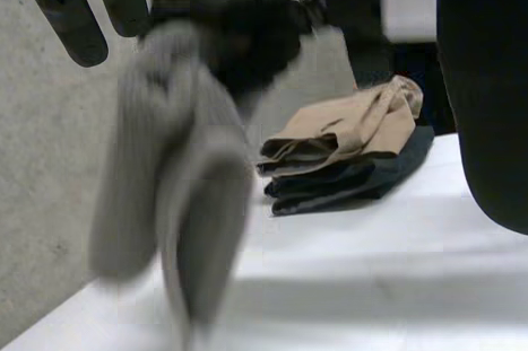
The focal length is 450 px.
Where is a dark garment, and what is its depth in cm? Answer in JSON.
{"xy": [366, 177], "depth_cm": 57.9}
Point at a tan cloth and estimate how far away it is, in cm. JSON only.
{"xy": [371, 121], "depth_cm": 63.4}
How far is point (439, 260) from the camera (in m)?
0.427
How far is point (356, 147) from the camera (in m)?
0.604
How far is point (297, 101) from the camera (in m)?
1.288
